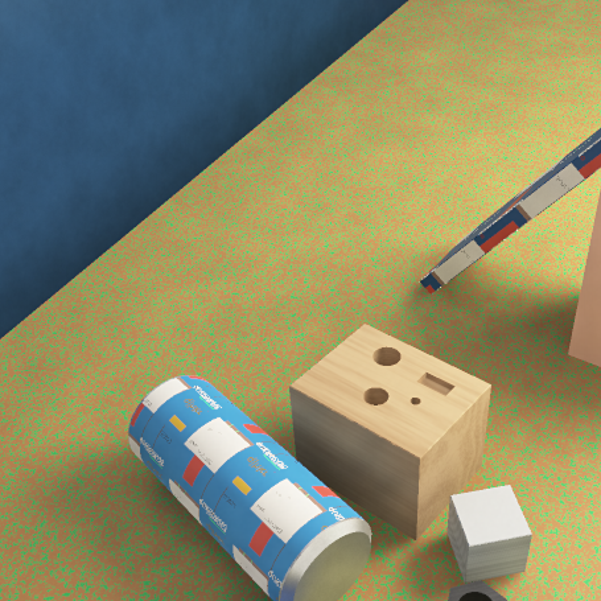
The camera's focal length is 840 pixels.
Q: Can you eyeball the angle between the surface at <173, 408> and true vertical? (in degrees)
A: 76
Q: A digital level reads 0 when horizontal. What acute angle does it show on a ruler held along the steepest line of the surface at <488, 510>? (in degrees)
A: 0
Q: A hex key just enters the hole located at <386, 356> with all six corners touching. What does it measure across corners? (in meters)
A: 0.015
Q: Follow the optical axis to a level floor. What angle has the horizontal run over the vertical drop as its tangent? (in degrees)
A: 52
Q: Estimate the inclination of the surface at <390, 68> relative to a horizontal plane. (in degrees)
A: 0
